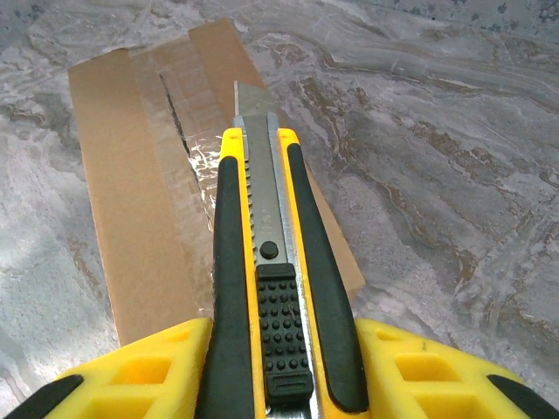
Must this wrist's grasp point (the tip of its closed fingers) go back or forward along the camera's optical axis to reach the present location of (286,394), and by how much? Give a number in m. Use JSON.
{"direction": "back", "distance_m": 0.023}

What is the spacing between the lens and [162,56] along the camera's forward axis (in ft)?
0.847

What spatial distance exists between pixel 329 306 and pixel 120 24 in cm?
61.4

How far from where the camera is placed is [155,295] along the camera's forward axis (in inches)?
7.15

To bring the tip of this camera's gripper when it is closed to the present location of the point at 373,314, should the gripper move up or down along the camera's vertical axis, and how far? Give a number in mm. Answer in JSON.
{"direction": "down", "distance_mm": 66}

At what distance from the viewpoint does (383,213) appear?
1.214 feet

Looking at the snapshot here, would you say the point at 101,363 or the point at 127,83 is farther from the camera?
the point at 127,83

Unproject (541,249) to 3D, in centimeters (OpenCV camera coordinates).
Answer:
(26.4, 4.0, 34.1)

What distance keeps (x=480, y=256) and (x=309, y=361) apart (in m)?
0.331

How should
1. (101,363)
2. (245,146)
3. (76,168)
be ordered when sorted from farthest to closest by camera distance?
(76,168), (245,146), (101,363)

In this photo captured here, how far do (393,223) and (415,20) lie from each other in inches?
12.91

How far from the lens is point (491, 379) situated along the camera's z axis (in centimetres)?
6.1

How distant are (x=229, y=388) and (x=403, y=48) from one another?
20.18 inches

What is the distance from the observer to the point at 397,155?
0.399 metres

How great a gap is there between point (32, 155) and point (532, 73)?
2.153ft

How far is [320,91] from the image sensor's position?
1.471ft

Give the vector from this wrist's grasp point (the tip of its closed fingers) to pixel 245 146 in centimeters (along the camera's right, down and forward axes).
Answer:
(-1.3, -5.8, 2.6)

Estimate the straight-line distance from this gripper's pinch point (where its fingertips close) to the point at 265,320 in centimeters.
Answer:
1.6

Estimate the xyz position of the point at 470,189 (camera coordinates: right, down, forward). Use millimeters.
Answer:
(209, -22, 374)

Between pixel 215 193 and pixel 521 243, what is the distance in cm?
32.1

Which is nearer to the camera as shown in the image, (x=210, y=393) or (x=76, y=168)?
(x=210, y=393)

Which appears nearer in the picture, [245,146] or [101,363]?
[101,363]

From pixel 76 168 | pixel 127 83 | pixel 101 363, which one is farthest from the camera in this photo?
pixel 76 168

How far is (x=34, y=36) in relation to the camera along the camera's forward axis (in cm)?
54.1

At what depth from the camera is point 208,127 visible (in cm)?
22.6

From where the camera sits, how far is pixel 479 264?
0.339 m

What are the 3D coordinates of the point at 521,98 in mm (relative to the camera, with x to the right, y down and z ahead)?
(299, -139, 421)
